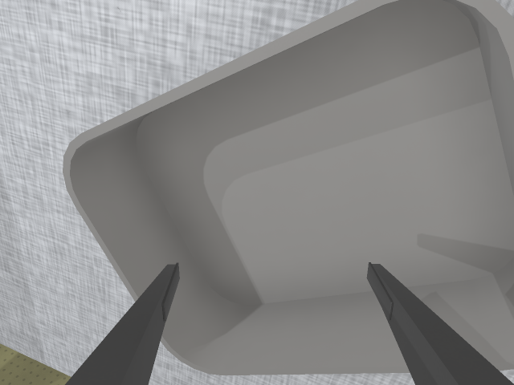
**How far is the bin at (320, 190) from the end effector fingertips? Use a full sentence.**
The Euclidean distance from the gripper fingertips to the bin at (320, 190) is 0.099 metres.

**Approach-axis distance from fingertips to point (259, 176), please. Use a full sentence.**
Moving straight along its axis, the tool tip reaches the level of point (259, 176) after 0.106 metres.

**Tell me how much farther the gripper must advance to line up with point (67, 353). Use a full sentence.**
Looking down the gripper's axis, the fingertips are behind point (67, 353) by 0.233 metres.

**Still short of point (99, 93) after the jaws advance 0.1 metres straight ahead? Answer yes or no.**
Yes.

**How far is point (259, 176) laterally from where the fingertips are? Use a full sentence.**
The side offset from the fingertips to point (259, 176) works out to 0.005 metres left.

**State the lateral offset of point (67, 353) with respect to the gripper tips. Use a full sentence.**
In the left-right direction, point (67, 353) is displaced from the claw by 0.246 metres left.

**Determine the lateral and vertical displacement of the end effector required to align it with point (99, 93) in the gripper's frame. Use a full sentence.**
To aim the arm at point (99, 93), jog it 0.126 metres left and 0.065 metres up.

